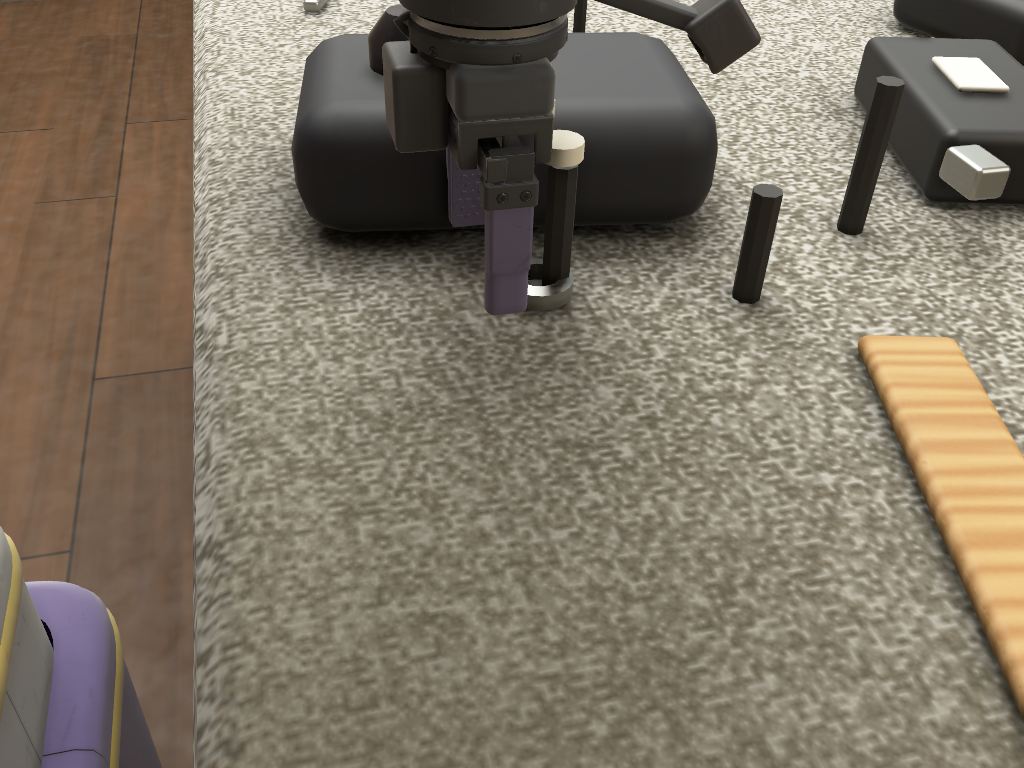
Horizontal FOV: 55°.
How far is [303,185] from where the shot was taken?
19.15 inches

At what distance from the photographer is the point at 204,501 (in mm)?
370

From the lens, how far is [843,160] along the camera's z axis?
0.600 meters

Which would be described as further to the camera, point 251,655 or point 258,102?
point 258,102

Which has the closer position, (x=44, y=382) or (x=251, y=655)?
(x=251, y=655)

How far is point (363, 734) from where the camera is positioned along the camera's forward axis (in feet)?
0.939

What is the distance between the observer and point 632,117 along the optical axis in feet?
1.582

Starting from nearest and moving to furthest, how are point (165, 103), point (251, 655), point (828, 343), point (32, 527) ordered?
point (251, 655) → point (828, 343) → point (32, 527) → point (165, 103)

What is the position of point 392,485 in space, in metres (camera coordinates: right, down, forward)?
(-0.045, 0.038, 0.367)

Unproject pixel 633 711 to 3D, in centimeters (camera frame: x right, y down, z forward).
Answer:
(3.7, 9.9, 29.5)

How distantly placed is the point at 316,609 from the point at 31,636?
0.276m

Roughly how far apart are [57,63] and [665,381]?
264.9 centimetres

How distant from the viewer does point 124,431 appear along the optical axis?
1457 mm

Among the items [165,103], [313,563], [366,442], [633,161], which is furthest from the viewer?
[165,103]

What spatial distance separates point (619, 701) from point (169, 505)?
1162 mm

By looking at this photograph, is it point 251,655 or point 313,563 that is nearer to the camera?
point 251,655

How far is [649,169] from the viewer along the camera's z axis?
1.606 ft

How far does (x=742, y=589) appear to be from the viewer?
0.333m

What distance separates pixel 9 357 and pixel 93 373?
153mm

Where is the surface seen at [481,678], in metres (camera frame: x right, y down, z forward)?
(-0.009, 0.091, 0.302)

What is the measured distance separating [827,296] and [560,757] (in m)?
0.285

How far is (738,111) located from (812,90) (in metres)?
0.073

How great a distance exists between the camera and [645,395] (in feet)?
1.358
